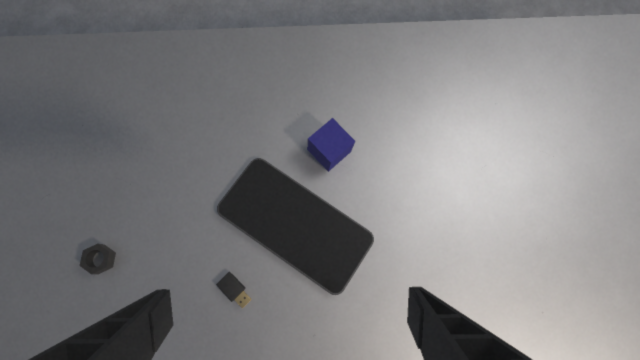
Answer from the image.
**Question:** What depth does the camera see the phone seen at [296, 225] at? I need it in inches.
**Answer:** approx. 15 in

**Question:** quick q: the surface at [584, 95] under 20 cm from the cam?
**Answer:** no

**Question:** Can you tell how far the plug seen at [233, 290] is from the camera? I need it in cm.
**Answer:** approx. 36 cm

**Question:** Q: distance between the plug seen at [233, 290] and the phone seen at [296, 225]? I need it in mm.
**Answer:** approx. 89 mm

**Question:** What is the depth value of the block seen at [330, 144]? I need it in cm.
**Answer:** approx. 37 cm

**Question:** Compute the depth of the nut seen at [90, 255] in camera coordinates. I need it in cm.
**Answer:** approx. 36 cm

